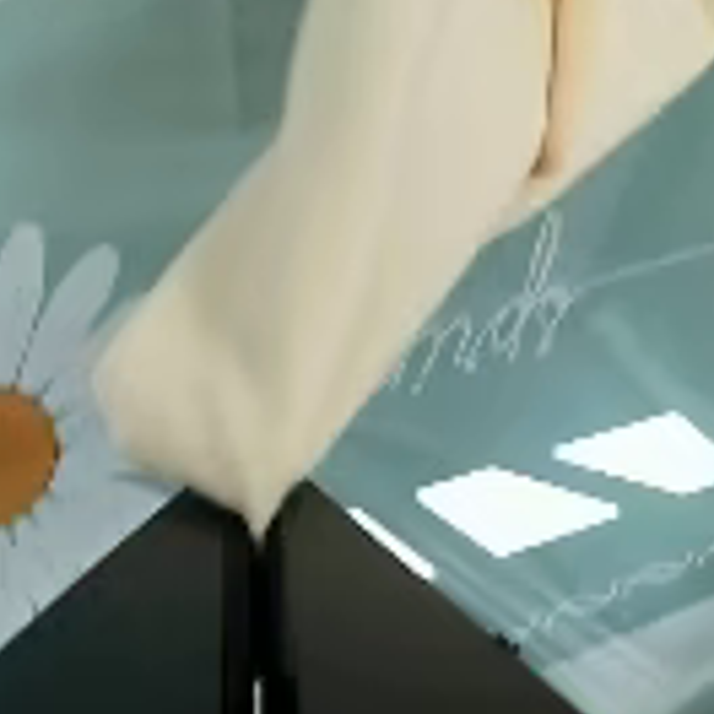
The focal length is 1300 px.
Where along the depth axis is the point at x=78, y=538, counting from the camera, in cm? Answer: Looks like 35.7 cm.
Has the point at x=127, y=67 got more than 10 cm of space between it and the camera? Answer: yes
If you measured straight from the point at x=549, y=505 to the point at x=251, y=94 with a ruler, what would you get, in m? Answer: Roughly 0.181 m.
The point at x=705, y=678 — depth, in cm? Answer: That's 50.7 cm.
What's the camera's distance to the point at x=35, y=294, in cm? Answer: Approximately 33.0 cm.
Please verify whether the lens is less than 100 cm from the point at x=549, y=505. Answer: yes
